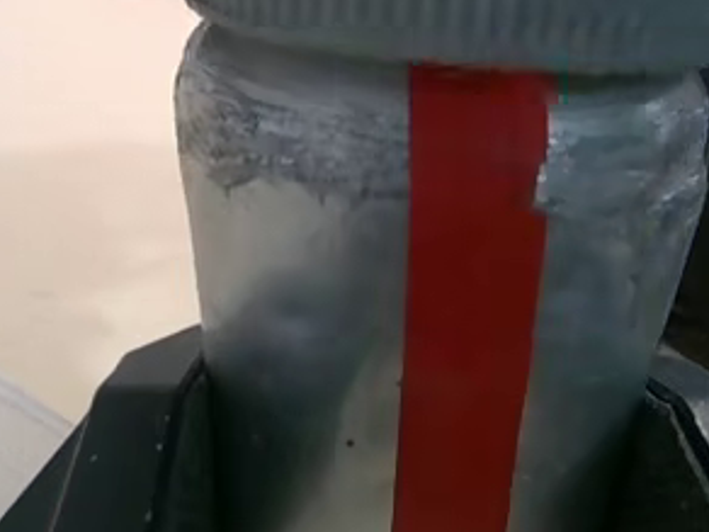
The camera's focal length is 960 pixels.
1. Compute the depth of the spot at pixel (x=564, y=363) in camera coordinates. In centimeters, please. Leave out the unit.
7.0
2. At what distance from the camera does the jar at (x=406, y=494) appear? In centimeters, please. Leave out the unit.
7.3
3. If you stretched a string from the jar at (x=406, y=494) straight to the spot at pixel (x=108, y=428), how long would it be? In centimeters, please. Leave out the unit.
2.4
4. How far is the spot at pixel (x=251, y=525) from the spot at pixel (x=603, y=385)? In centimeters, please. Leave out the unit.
3.2
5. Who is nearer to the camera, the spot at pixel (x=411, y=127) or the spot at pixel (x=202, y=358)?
spot at pixel (x=411, y=127)
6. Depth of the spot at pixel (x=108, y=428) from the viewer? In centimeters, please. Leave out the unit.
7.4
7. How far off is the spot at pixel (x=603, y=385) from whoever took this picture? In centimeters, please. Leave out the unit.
7.3
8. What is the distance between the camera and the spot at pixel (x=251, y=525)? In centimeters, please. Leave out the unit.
8.2
